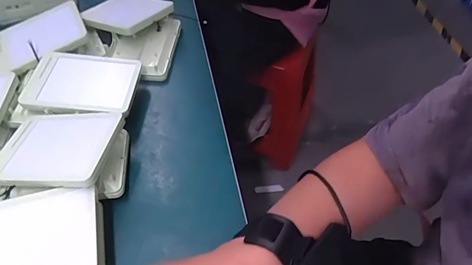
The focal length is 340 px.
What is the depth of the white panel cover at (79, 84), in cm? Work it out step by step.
Edges: (28, 81), (135, 92)
Actual span ≈ 14.4 cm
Span in the image = √((135 − 28)² + (92 − 81)²) = 108 px
Depth = focal length × actual span / span in the image = 340 × 14.4 / 108 = 45.3 cm
